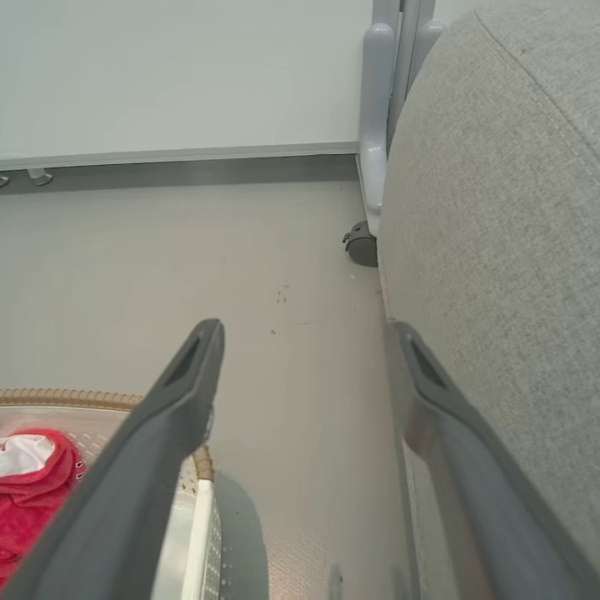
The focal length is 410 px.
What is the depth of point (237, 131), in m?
0.625
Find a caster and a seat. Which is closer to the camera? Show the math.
Caster: at (360, 246), depth ≈ 55.2 cm
Seat: at (588, 249), depth ≈ 13.5 cm
Depths: 13.5 < 55.2
Closer: seat
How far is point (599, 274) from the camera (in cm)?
12.9
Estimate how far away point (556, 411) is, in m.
0.128
